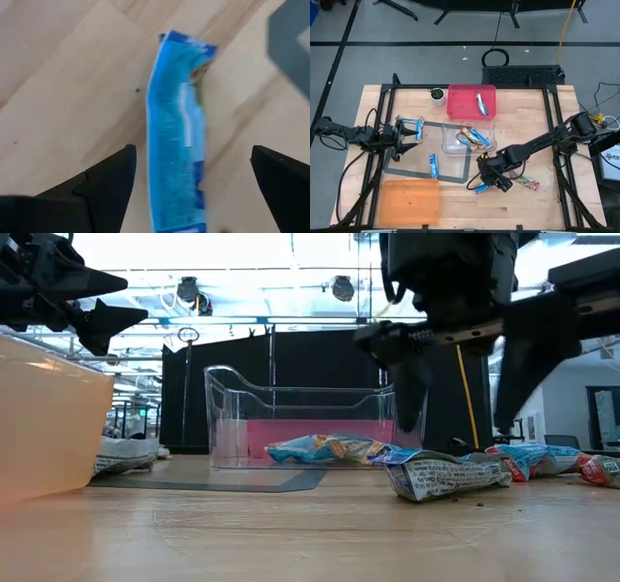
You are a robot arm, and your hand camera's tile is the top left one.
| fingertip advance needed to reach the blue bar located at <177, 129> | 22 mm |
